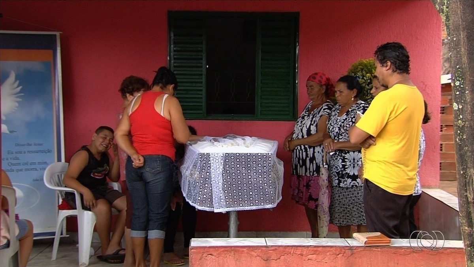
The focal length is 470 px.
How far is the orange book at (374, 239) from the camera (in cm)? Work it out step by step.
Opposite edges: (354, 238), (391, 239)
True span ≈ 19.9 cm
Span in the image = √((391 - 354)² + (239 - 238)²) = 37 px
Distance from the camera = focal length × true span / span in the image = 470 × 19.9 / 37 = 252.8 cm
